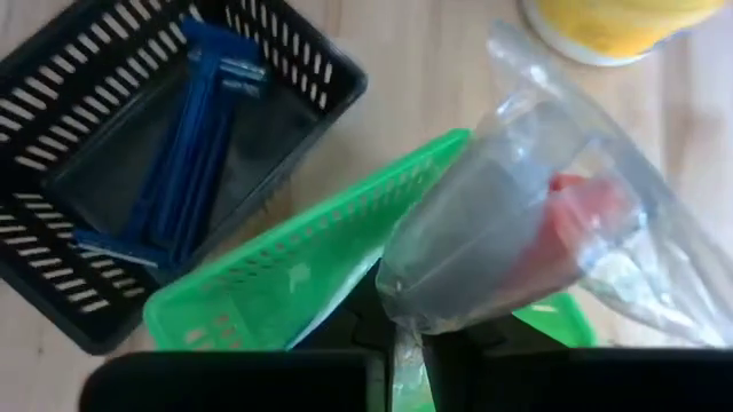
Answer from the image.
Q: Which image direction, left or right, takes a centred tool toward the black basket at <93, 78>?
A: Left.
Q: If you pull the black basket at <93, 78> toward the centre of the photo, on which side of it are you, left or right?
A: Right.
